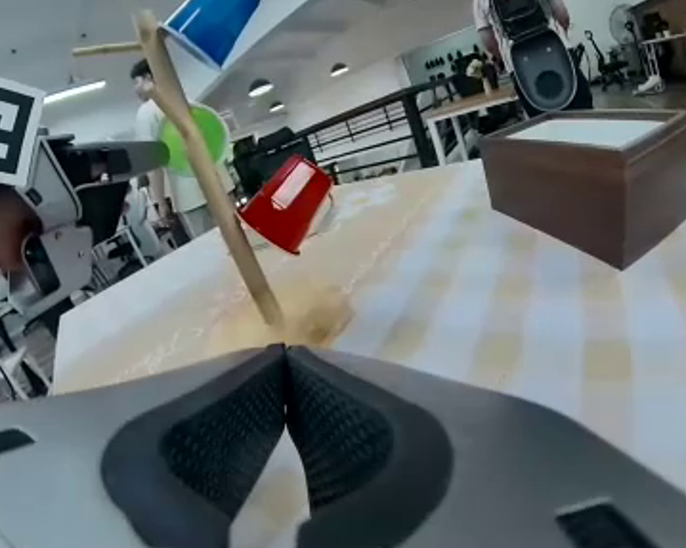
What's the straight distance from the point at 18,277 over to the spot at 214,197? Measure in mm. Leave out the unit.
172
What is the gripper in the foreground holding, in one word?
Nothing
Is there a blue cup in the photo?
Yes, there is.
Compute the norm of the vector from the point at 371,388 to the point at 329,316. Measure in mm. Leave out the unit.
204
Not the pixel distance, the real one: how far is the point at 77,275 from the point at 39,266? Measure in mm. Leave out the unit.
31
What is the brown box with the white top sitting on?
It is on the table with the checkered cloth.
